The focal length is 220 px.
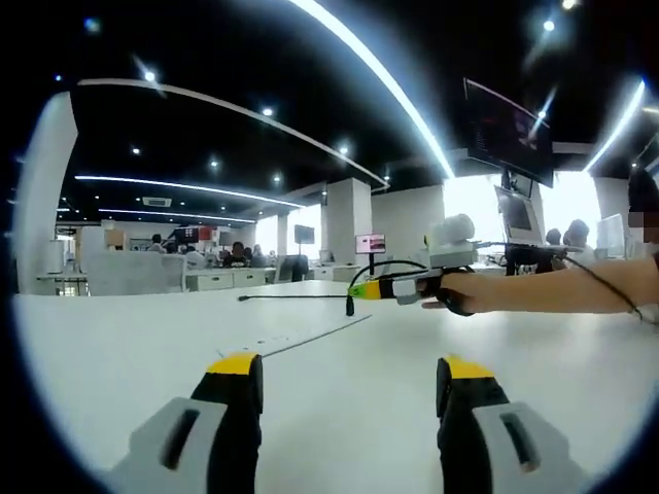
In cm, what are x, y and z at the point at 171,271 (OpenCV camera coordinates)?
(-153.7, 15.9, 147.3)

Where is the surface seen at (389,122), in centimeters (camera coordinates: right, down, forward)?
(69.6, -200.9, 286.9)

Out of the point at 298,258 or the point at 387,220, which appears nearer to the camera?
the point at 298,258

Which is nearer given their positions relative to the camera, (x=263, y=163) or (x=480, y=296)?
(x=480, y=296)

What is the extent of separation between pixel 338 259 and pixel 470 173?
11.357ft

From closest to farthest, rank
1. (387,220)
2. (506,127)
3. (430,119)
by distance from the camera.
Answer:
1. (506,127)
2. (430,119)
3. (387,220)

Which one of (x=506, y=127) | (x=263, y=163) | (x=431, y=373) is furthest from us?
(x=263, y=163)

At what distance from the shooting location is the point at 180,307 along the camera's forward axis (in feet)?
1.392

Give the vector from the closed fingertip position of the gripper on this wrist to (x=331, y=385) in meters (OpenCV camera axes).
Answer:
(-0.010, 0.073, 0.051)

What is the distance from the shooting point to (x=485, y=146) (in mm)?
629

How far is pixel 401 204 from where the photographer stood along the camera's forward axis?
5277 millimetres

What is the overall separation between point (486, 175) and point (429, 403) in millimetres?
4902

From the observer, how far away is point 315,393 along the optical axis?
0.161 metres

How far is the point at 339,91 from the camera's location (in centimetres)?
217.2

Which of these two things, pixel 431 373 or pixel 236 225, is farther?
pixel 236 225

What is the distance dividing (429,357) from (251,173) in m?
5.093

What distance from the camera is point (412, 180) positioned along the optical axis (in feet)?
16.037

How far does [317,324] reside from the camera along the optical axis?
14.53 inches

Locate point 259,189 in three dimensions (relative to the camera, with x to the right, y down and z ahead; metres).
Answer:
(-2.293, -1.720, 5.409)

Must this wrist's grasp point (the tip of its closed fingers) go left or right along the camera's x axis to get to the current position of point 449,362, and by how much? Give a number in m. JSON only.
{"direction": "right", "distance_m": 0.054}

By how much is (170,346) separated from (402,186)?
560.0 centimetres

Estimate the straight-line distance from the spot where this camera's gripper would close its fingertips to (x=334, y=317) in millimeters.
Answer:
304

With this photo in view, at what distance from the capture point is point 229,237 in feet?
15.444

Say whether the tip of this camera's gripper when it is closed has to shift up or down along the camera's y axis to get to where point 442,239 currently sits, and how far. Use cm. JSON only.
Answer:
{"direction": "up", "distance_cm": 7.0}

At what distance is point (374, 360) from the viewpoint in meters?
0.227

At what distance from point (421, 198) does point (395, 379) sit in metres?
5.269

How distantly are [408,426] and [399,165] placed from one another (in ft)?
15.690
